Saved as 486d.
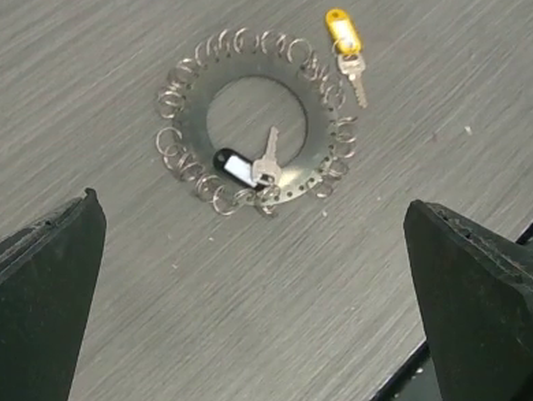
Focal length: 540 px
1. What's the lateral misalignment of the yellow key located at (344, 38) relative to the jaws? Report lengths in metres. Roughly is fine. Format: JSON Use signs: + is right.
{"right_m": 0.07}
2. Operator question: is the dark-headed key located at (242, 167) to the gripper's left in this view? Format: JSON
{"answer": true}
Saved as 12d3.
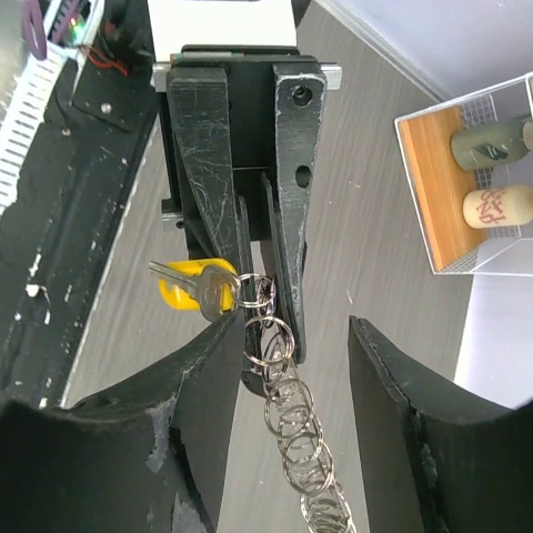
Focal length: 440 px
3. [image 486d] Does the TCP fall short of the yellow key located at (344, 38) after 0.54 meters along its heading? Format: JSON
{"answer": false}
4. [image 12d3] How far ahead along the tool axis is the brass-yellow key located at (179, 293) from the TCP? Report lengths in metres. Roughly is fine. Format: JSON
{"answer_m": 0.03}
